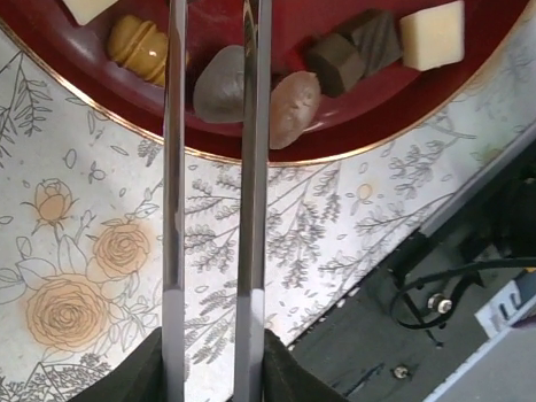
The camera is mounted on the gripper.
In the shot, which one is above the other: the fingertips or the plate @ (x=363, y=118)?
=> The plate @ (x=363, y=118).
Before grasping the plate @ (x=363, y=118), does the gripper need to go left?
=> No.
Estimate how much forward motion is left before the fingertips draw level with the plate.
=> Approx. 14 cm.
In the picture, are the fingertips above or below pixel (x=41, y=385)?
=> Above.
